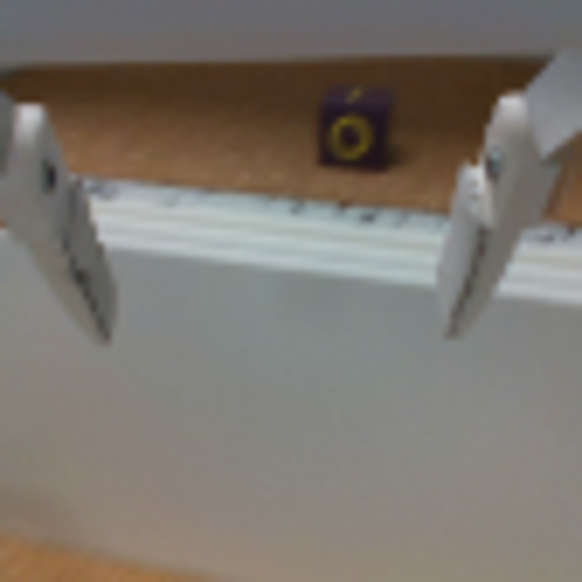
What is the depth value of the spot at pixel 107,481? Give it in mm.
401
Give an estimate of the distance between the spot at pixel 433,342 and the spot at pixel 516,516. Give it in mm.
105
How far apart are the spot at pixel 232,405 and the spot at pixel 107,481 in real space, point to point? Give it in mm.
96
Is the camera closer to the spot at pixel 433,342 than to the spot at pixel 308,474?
yep
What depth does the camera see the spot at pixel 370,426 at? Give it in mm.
346
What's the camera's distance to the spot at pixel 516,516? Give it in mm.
357
